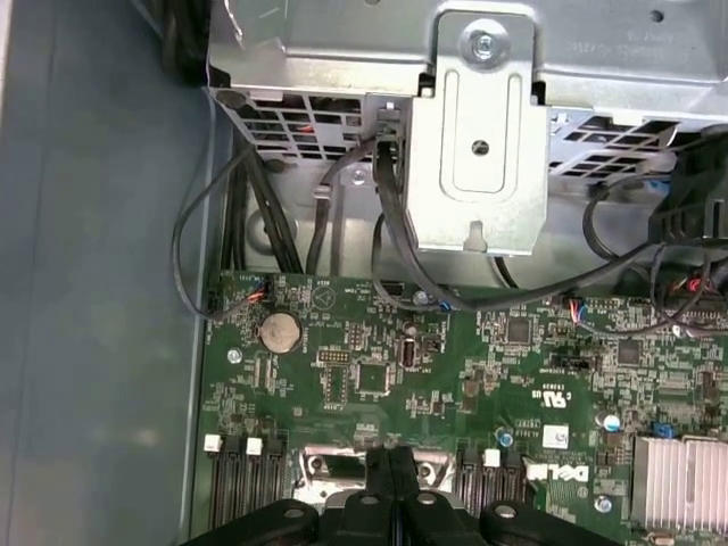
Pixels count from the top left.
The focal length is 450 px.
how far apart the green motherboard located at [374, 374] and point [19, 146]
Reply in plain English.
Around 17.6 cm.
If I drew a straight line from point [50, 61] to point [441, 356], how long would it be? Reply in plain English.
It's about 19.5 cm.
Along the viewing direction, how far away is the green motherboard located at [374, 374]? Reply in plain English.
About 23.4 cm from the camera.
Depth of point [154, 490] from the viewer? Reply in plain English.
The depth is 19.2 cm.
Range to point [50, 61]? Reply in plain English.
Roughly 11.1 cm from the viewpoint.
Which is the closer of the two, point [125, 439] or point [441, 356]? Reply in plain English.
That would be point [125, 439].
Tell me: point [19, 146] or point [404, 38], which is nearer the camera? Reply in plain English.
Should be point [19, 146].
